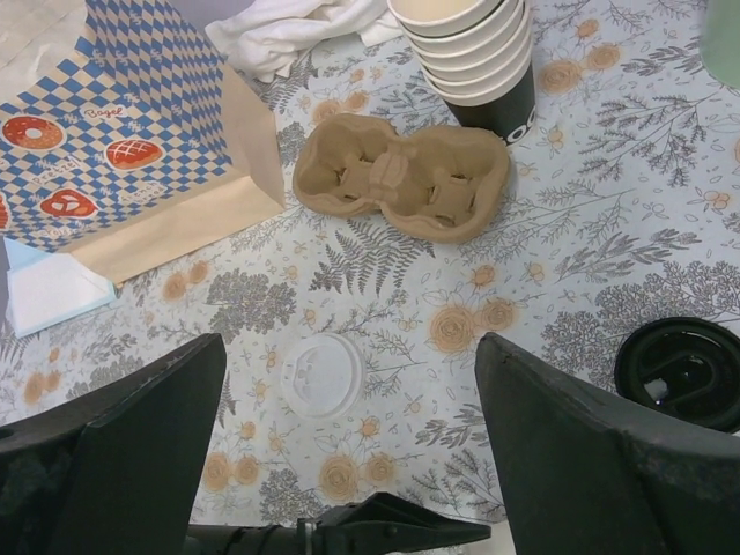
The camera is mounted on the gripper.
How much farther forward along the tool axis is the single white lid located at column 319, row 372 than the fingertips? about 0.158 m
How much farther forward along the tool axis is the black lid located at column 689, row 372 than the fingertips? about 0.092 m
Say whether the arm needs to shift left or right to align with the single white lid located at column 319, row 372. left
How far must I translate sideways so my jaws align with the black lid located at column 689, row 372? 0.237 m to the right
